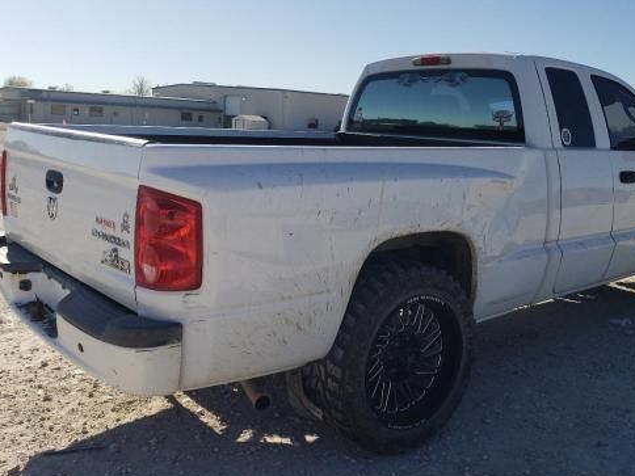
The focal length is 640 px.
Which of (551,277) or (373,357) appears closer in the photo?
(373,357)

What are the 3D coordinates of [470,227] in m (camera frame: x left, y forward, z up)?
(-0.77, 3.18, 0.05)

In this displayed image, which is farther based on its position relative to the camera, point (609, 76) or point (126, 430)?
point (609, 76)

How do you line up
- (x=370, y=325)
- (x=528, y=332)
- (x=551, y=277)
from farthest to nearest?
(x=528, y=332) > (x=551, y=277) > (x=370, y=325)

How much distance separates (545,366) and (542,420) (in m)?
0.83

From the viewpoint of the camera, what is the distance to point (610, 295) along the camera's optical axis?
6.09 m

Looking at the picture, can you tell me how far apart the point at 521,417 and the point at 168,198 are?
236cm

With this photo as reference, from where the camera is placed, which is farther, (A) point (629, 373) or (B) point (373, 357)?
(A) point (629, 373)

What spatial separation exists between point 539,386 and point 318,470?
1686mm

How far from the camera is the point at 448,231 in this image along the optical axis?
3.13 meters

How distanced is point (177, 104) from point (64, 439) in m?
53.4

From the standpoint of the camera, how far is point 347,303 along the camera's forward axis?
9.13 feet

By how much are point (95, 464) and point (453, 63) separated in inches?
123

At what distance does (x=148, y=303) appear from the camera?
2.39 m

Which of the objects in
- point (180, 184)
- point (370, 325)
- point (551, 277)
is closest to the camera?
point (180, 184)

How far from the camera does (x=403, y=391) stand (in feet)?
10.4

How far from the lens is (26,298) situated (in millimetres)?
3292

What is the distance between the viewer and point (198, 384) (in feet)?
8.18

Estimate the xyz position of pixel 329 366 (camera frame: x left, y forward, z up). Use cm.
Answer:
(-6, 284, -56)

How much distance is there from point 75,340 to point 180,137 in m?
1.87

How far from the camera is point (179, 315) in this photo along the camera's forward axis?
2349mm

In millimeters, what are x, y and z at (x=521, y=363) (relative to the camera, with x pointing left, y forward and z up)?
(-1382, 4310, -852)

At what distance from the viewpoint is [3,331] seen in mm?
4543
